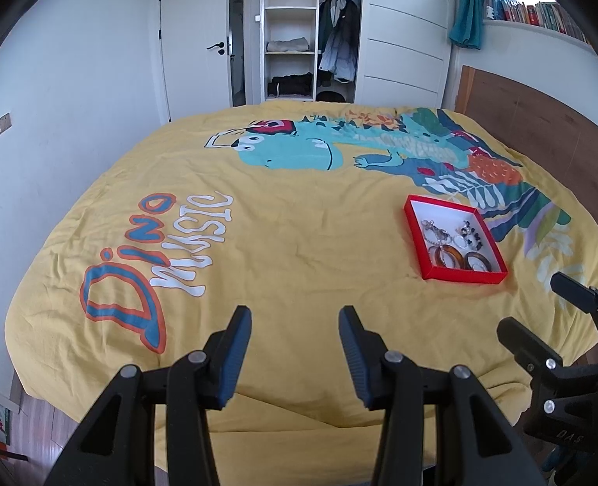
What's the distance from my viewpoint to the spot at pixel (x=387, y=367), in cm?
Around 7.2cm.
Estimate the extra distance from the camera to the spot at pixel (x=231, y=133) compared with the spot at pixel (x=429, y=337). (Unit: cm)
Around 54.7cm.
Which one is more in the foreground, the spot at pixel (x=475, y=324) or the spot at pixel (x=95, y=207)?
The spot at pixel (x=475, y=324).
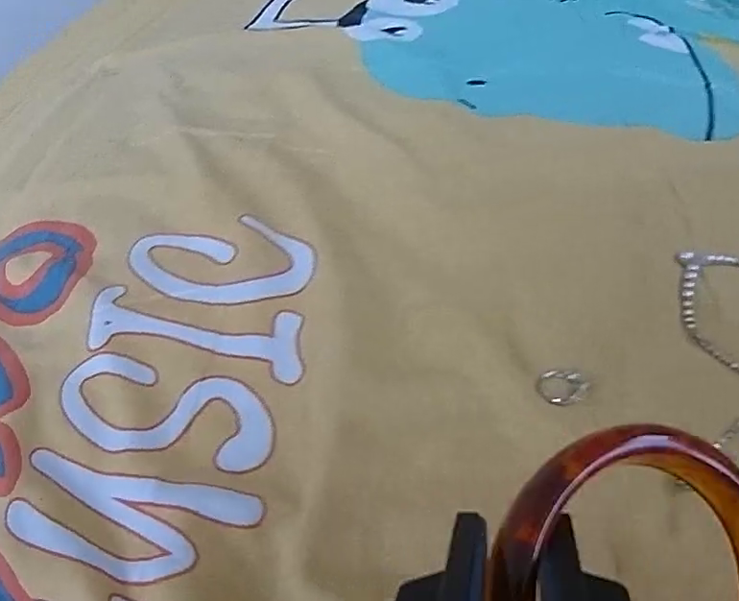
What's the distance from my viewpoint to the spot at pixel (x=229, y=408), in cm?
Around 24.3cm.
Estimate the extra distance from the camera to the spot at pixel (x=571, y=192) compared with the spot at pixel (x=353, y=498). (Unit: cm)
Around 10.1cm.
Which one is more in the foreground, the spot at pixel (x=334, y=562) or the spot at pixel (x=512, y=9)?
The spot at pixel (x=334, y=562).
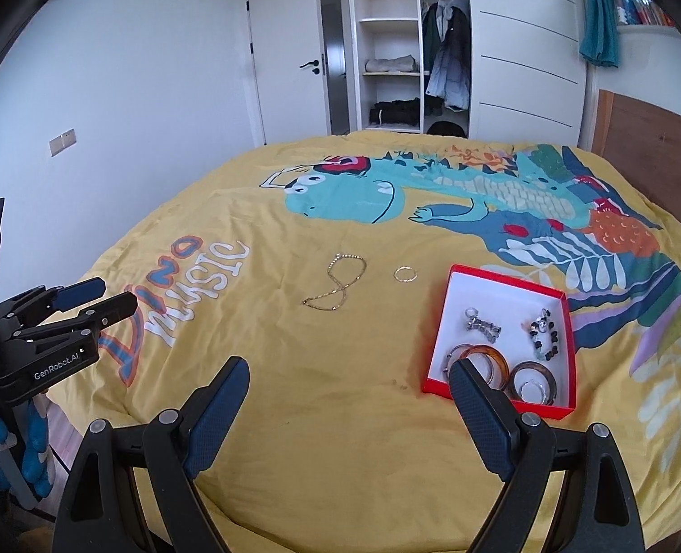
What's the distance from my viewpoint to the spot at pixel (x=488, y=114), in cm?
Around 121.6cm.
Estimate the extra distance from the camera to the spot at pixel (x=319, y=168) compared with the spot at pixel (x=444, y=443). (Unit: cm)
Around 65.2cm.
Which one is more in the foreground, the spot at pixel (x=253, y=477) or the spot at pixel (x=210, y=251)?
The spot at pixel (x=253, y=477).
